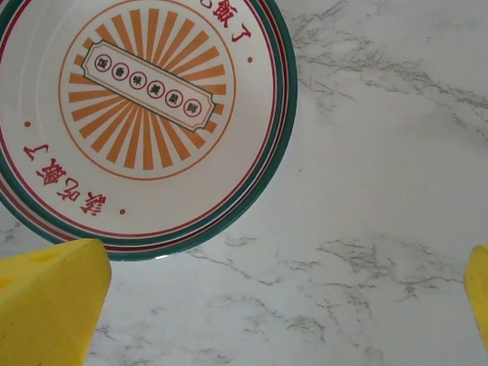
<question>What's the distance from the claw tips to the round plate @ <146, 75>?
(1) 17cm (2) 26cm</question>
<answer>(1)</answer>
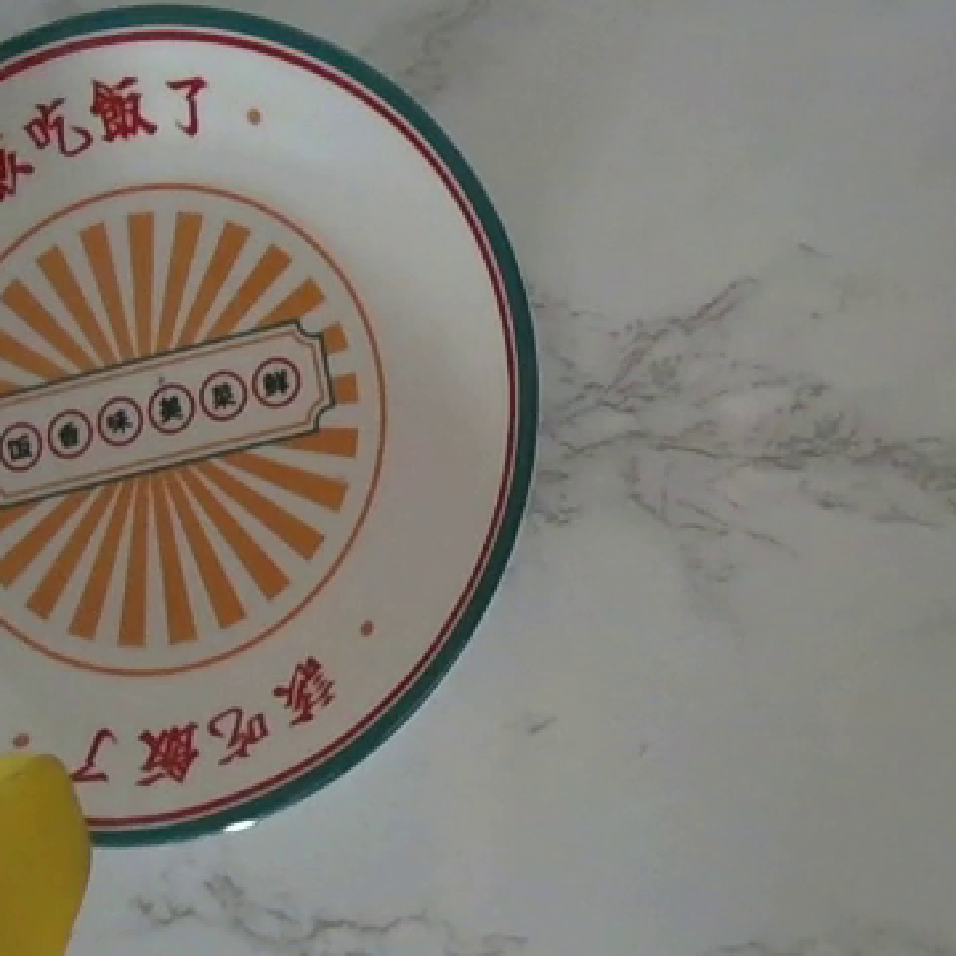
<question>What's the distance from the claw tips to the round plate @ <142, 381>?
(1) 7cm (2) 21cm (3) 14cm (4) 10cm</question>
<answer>(2)</answer>
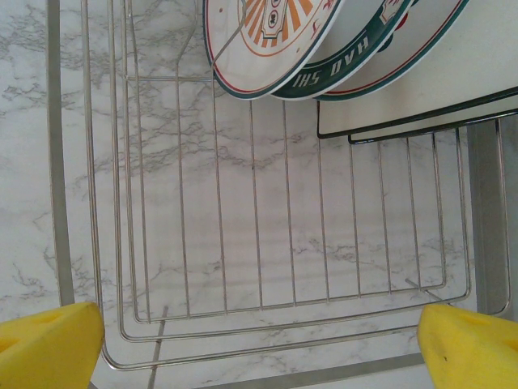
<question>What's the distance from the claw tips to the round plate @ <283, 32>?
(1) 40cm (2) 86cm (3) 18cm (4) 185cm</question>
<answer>(3)</answer>
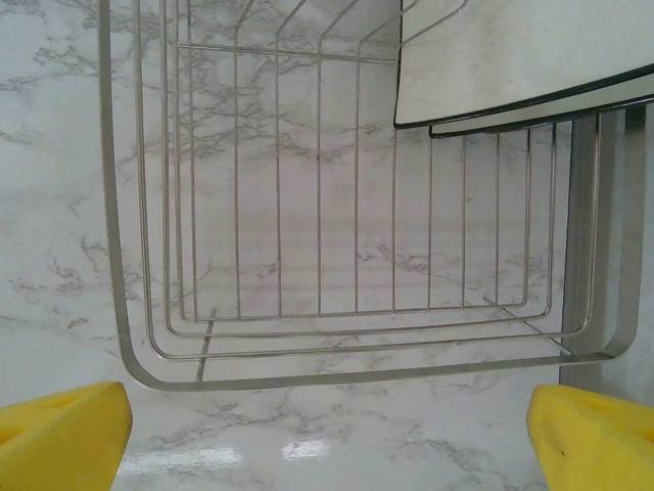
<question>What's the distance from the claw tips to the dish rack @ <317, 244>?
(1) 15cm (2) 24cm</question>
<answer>(2)</answer>
